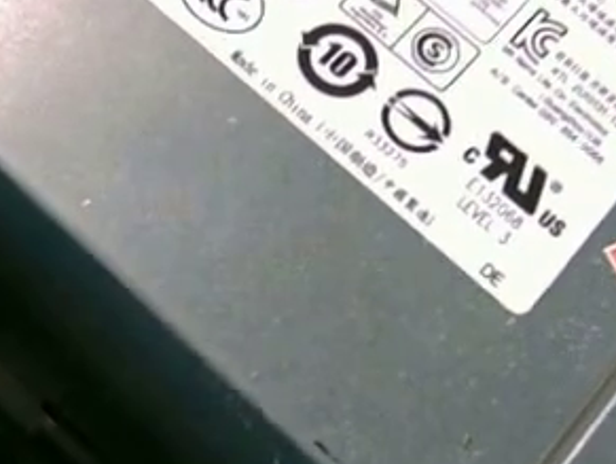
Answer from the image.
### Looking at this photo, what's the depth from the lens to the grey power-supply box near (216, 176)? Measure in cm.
6.7 cm

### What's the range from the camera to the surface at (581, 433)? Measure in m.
0.066 m

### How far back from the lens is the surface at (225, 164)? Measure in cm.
6.8 cm

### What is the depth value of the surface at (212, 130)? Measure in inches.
2.7 in

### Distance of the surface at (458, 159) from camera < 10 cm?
yes

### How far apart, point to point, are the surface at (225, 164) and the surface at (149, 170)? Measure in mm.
6 mm

